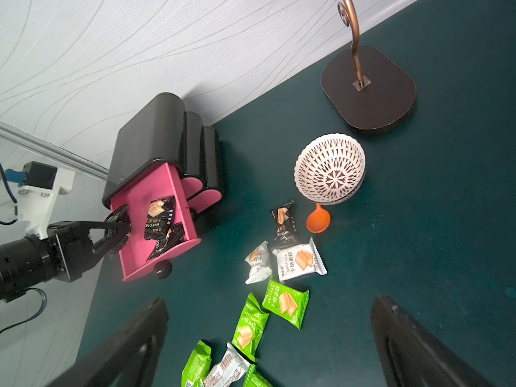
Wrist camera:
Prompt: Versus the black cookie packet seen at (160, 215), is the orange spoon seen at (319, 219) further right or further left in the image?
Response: right

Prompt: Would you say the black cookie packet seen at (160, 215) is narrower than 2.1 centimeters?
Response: no

